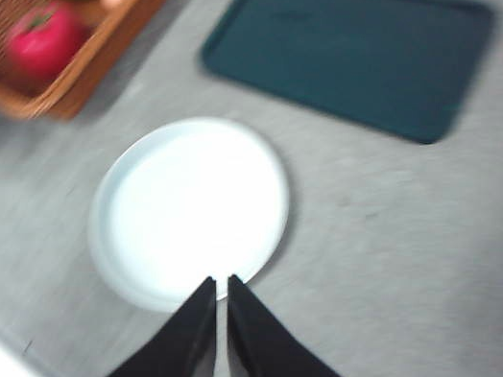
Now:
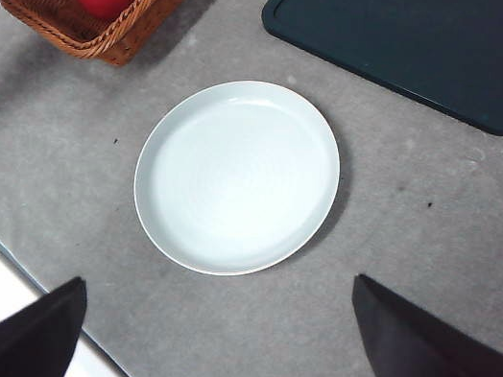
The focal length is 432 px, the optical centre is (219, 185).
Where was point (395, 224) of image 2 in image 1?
[343, 239]
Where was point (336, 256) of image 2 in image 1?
[292, 276]
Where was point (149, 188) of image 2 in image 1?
[107, 233]
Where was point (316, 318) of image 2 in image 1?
hidden
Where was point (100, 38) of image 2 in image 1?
[45, 95]
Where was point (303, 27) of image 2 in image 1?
[238, 64]
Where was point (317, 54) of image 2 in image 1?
[253, 88]
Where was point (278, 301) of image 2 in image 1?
hidden
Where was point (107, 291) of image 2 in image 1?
[75, 342]
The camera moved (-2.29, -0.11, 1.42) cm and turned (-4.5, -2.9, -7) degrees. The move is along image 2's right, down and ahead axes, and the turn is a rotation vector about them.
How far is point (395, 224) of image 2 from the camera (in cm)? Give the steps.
Match in image 1: (343, 239)
Lens distortion: small
Without the rotation = (343, 239) rotated by (4.5, 2.9, 7) degrees = (360, 222)
Shift in x = 360 − 395 = -35 px
Pixels from centre = 360 − 219 = 141 px
Depth = (focal length × move right − pixels from centre × move ahead) / shift = (432 × (-2.29) − 141 × 1.42) / (-35) = (-989.28 − 200.22) / (-35) = -1189.5 / (-35) = 34.0 cm
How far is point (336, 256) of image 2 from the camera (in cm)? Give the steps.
Match in image 1: (292, 276)
Lens distortion: small
Without the rotation = (292, 276) rotated by (4.5, 2.9, 7) degrees = (304, 251)
Shift in x = 304 − 336 = -32 px
Pixels from centre = 304 − 219 = 85 px
Depth = (focal length × move right − pixels from centre × move ahead) / shift = (432 × (-2.29) − 85 × 1.42) / (-32) = (-989.28 − 120.7) / (-32) = -1109.98 / (-32) = 34.7 cm
